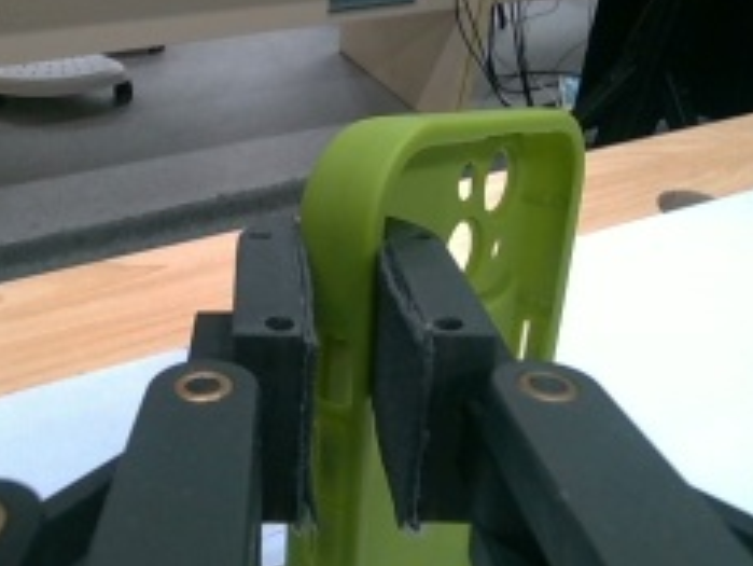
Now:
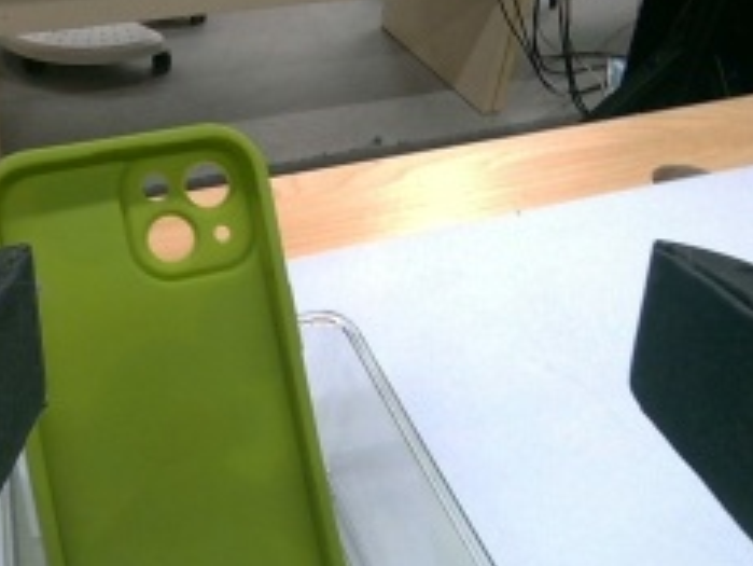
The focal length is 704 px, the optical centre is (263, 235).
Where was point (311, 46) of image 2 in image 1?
[272, 72]
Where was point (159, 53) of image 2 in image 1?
[122, 82]
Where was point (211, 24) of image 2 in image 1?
[170, 53]
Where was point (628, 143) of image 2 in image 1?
[629, 170]
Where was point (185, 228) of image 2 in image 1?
hidden
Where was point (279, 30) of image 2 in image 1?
[239, 57]
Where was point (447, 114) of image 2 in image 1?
hidden
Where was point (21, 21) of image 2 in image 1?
out of view
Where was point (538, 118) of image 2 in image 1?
hidden
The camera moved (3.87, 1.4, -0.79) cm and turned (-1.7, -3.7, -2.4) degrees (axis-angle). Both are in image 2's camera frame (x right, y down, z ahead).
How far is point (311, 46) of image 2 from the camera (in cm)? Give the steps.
Match in image 1: (272, 72)
Lens distortion: small
With the camera's turn undone = (272, 72) rotated by (1.7, 3.7, 2.4) degrees = (325, 51)
Shift in x = 325 - 311 = 14 px
Pixels from centre = 325 - 263 = 62 px
Depth = (focal length * move right - pixels from centre * move ahead) / shift = (704 * 3.87 - 62 * (-0.79)) / 14 = (2724.48 - (-48.98)) / 14 = 2773.46 / 14 = 198.1 cm
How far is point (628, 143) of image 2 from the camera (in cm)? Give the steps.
Match in image 1: (629, 170)
Lens distortion: small
With the camera's turn undone = (629, 170) rotated by (1.7, 3.7, 2.4) degrees = (693, 163)
Shift in x = 693 - 628 = 65 px
Pixels from centre = 693 - 263 = 430 px
Depth = (focal length * move right - pixels from centre * move ahead) / shift = (704 * 3.87 - 430 * (-0.79)) / 65 = (2724.48 - (-339.7)) / 65 = 3064.18 / 65 = 47.1 cm
